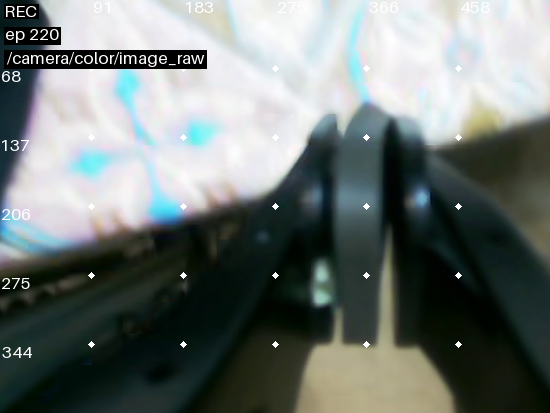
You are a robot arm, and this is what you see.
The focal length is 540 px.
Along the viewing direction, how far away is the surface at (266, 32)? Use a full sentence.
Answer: The estimated depth of the surface at (266, 32) from the camera is 20.1 centimeters.
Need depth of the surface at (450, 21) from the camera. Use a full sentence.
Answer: The estimated depth of the surface at (450, 21) from the camera is 19.2 centimeters.
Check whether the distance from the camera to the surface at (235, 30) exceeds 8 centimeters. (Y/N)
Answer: Y.
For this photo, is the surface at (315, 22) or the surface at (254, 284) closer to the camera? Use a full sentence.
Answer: Comparing the surface at (315, 22) with the surface at (254, 284), the nearer to the camera is the surface at (254, 284).
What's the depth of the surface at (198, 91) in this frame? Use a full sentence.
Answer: From where the picture was taken, the surface at (198, 91) is about 20.6 centimeters away.
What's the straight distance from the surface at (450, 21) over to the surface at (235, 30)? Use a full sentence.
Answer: The vector from the surface at (450, 21) to the surface at (235, 30) has a length of 8.0 centimeters.
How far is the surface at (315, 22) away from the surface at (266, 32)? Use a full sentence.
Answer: Between the surface at (315, 22) and the surface at (266, 32), the distance is 1.9 centimeters.
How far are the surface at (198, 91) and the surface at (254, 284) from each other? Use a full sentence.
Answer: The distance from the surface at (198, 91) to the surface at (254, 284) is 14.3 centimeters.
